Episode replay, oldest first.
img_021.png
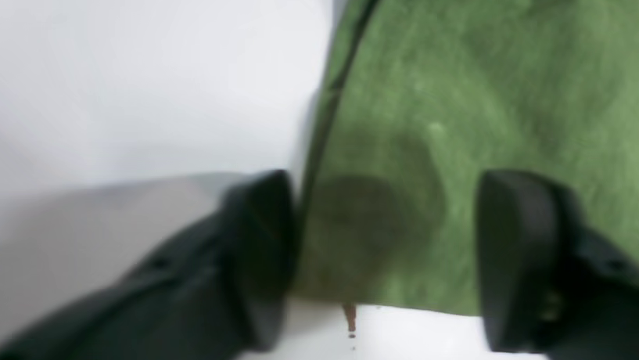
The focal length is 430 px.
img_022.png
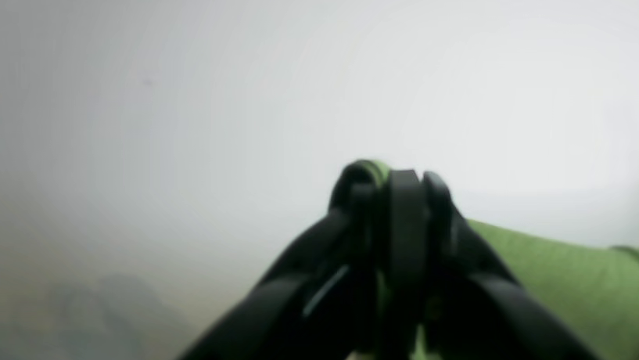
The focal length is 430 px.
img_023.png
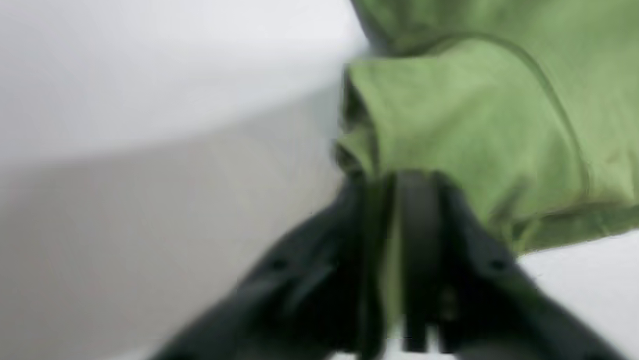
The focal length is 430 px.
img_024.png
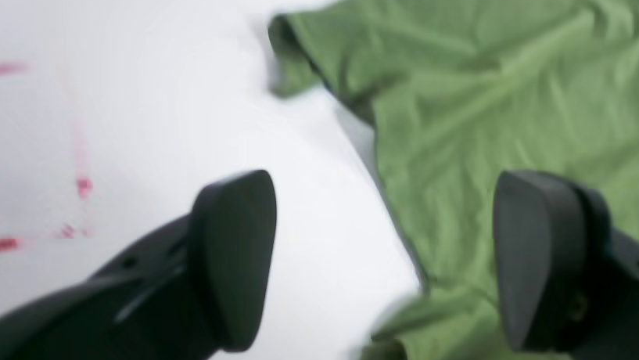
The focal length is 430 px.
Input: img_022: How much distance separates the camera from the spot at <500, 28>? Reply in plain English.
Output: Depth: 34.3 cm.
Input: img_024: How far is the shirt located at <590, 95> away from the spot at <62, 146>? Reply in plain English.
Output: The distance is about 45.6 cm.
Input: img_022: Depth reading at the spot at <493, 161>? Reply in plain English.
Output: 35.5 cm, roughly.
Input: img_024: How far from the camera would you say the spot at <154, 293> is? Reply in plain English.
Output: 7.5 cm from the camera.
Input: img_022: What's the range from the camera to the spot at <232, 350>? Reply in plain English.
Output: The spot at <232, 350> sits about 6.6 cm away.
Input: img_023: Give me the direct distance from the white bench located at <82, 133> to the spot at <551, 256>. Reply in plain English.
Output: Approximately 26.9 cm.
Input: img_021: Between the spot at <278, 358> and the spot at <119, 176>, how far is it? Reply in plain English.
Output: Close to 6.4 cm.
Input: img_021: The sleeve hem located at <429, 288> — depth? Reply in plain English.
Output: 12.6 cm.
